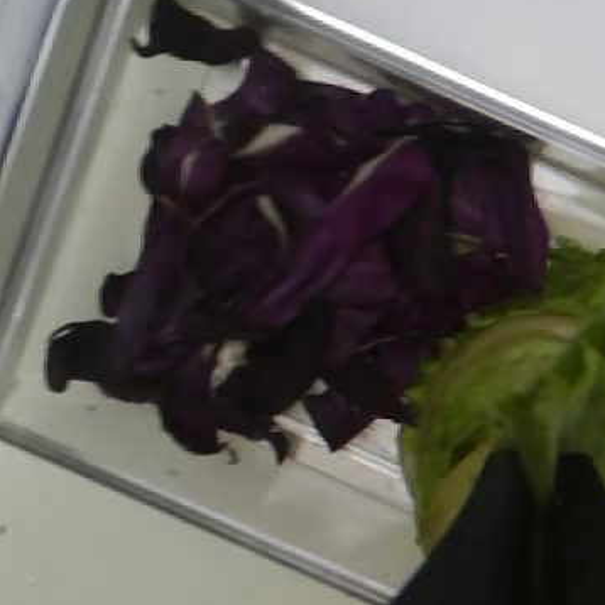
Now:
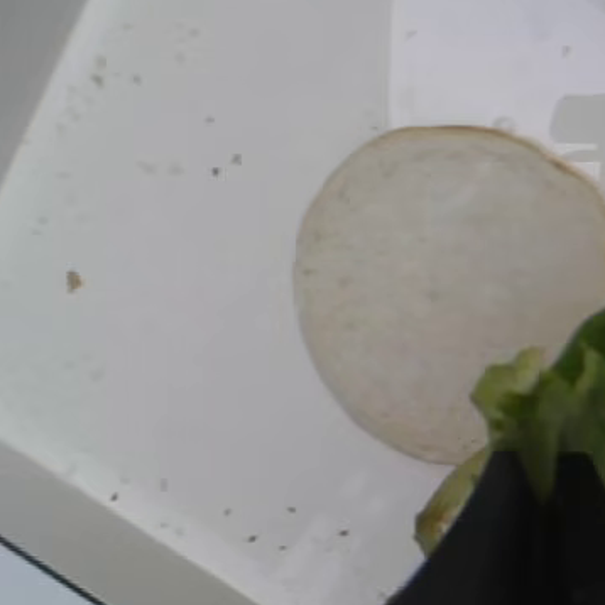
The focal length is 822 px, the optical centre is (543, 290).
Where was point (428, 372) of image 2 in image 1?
out of view
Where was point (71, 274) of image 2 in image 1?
out of view
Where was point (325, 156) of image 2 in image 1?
out of view
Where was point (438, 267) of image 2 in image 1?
out of view
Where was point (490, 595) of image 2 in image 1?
on the gripper
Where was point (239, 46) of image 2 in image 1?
[63, 596]
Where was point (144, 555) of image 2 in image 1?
out of view
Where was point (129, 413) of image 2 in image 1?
out of view
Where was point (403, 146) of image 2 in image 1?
out of view
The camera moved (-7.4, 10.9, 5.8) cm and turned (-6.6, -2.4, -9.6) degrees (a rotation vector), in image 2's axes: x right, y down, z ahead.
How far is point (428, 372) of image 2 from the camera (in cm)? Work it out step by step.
In image 1: out of view, so can't triangulate
Estimated depth ≈ 23.2 cm
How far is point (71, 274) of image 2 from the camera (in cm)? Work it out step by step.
In image 1: out of view, so can't triangulate
Estimated depth ≈ 24.9 cm
